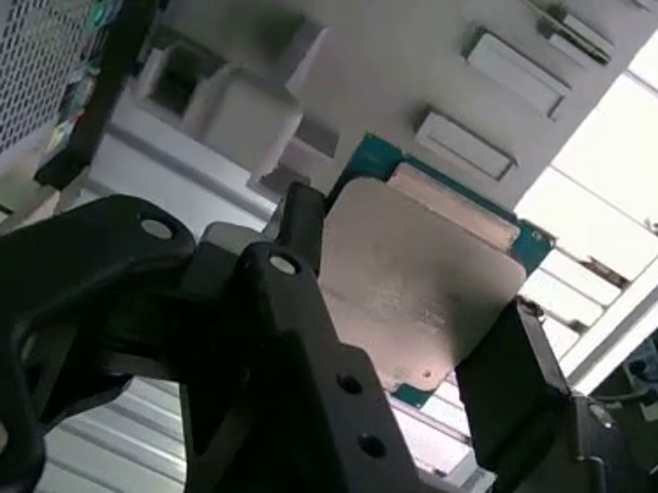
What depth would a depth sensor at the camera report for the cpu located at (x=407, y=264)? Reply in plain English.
That's 0.141 m.

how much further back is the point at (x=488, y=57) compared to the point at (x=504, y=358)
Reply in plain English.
Close to 0.220 m.

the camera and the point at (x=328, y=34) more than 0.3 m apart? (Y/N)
Y.

